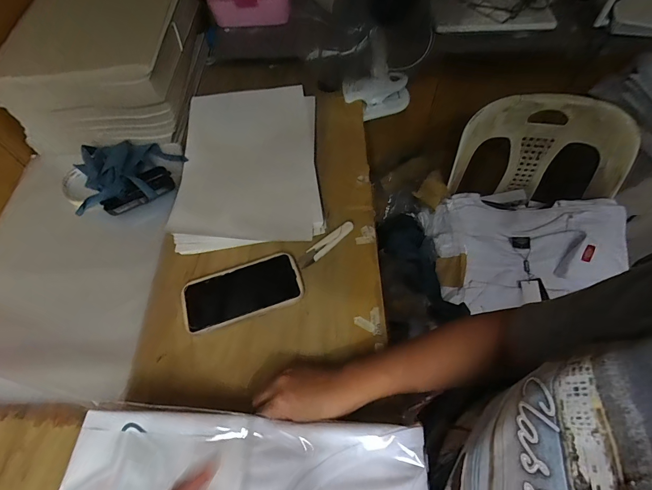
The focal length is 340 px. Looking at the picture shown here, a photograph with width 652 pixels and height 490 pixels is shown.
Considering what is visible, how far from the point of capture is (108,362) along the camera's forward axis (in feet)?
1.420

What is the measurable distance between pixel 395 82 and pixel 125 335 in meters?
0.641

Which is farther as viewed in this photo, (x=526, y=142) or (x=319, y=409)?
(x=526, y=142)

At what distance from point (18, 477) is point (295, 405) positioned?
12.76 inches

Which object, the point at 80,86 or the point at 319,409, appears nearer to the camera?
the point at 319,409

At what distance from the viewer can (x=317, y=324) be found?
0.450m

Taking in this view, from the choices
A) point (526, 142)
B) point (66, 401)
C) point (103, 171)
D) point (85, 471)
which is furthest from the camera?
point (526, 142)

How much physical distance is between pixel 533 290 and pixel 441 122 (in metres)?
0.594

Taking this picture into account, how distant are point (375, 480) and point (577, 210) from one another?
843 mm

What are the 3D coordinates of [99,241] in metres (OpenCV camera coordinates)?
(-0.346, -0.005, 0.527)

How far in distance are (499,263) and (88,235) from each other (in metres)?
0.867

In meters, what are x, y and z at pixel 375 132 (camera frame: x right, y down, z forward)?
(0.167, -0.378, 1.157)

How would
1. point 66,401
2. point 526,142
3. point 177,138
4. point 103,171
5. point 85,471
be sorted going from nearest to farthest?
1. point 85,471
2. point 66,401
3. point 103,171
4. point 177,138
5. point 526,142

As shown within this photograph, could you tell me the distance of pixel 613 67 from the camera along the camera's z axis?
0.888 meters

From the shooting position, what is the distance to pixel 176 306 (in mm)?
470

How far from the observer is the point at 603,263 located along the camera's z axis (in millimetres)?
792

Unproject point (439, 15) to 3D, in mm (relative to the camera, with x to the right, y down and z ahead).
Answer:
(219, -443, 665)

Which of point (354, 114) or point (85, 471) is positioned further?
point (354, 114)

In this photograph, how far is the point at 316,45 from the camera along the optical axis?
61.5 centimetres

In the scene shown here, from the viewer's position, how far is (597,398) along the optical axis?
0.639 ft

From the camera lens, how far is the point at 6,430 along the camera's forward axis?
0.402 metres

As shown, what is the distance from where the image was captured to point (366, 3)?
689 mm

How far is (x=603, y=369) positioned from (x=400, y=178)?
2.461ft
